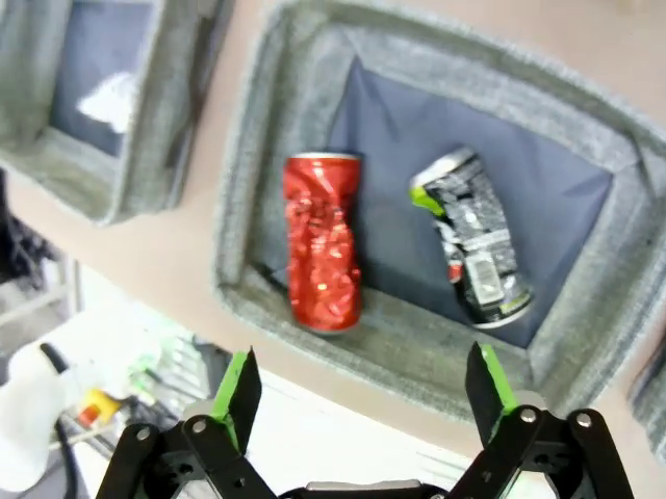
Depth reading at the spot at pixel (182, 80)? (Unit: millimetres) 259 millimetres
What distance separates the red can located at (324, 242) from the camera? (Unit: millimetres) 255 millimetres
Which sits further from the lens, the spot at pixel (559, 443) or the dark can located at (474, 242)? the dark can located at (474, 242)
